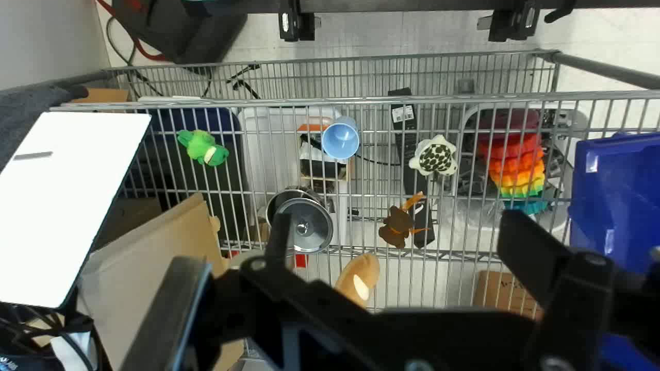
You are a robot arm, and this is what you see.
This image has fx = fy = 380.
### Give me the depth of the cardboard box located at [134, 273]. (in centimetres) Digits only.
55.6

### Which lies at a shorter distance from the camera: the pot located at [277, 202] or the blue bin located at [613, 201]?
blue bin

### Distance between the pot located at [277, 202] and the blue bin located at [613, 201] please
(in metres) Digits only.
0.442

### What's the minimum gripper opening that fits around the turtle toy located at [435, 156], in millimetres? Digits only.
58

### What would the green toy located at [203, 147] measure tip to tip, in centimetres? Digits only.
7.6

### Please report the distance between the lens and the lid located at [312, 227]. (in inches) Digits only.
22.8

